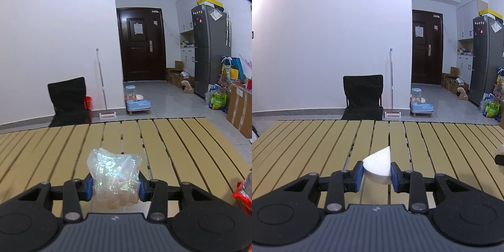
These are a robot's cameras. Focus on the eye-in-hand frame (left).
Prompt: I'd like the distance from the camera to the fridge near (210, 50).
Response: 1.84 metres

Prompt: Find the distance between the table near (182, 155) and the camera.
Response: 0.35 metres

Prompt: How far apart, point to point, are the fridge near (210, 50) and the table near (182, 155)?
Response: 2.37 metres

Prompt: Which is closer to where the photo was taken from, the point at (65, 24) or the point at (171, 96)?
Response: The point at (65, 24)

